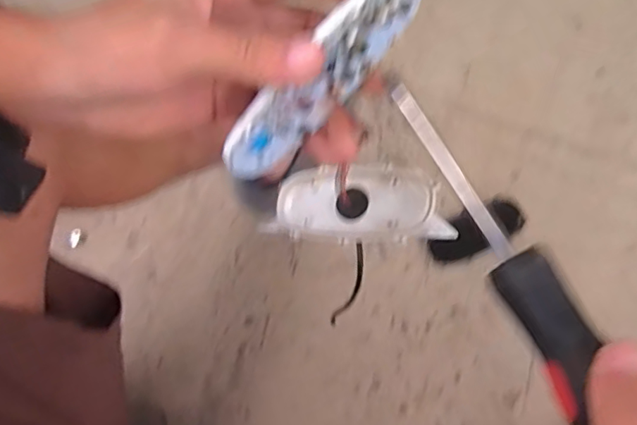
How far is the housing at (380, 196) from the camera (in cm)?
38.8
